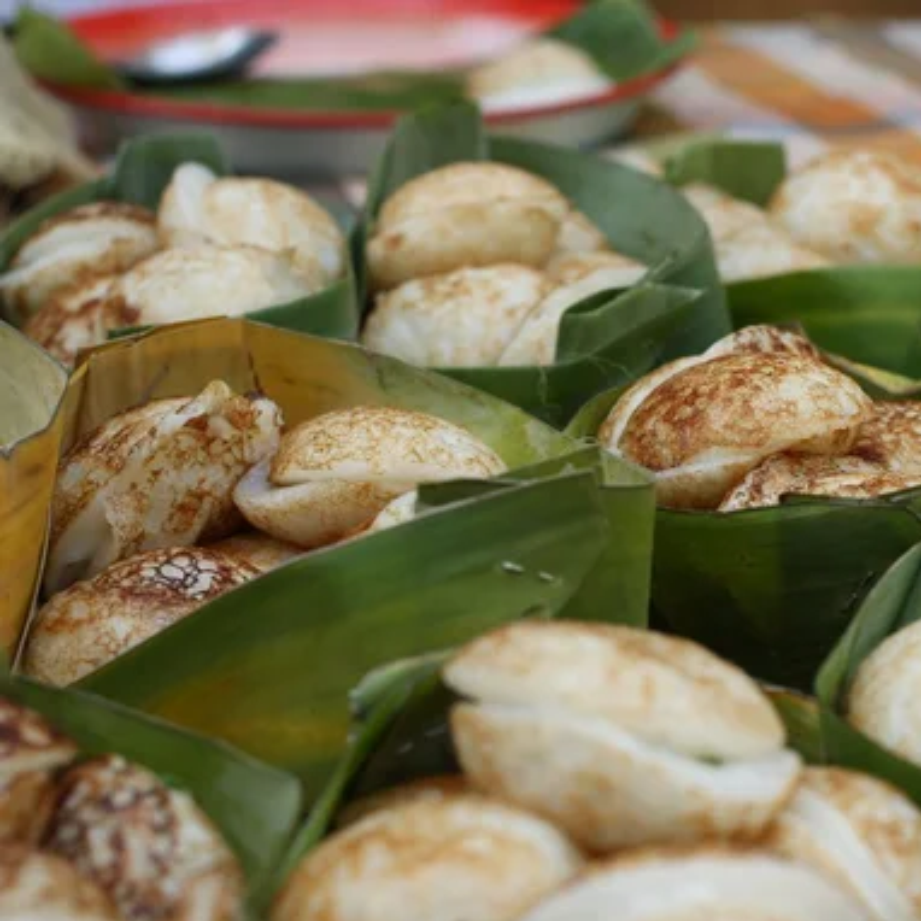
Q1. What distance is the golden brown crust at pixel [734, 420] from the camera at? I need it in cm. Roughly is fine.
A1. 47 cm

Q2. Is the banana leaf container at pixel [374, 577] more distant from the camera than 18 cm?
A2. yes

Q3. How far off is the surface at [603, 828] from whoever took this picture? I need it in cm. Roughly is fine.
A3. 37 cm

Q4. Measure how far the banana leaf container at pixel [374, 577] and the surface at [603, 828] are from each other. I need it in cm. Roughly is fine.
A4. 8 cm

